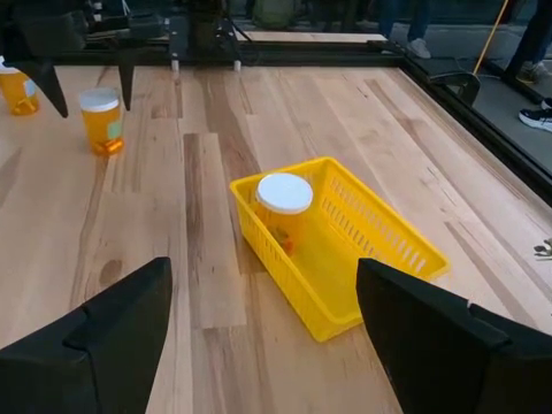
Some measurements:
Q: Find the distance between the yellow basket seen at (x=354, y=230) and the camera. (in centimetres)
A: 35.0
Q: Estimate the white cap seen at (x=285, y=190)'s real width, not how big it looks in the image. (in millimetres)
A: 44
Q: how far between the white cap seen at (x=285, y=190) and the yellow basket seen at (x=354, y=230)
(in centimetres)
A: 9.2
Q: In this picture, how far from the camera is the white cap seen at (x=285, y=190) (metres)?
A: 0.304
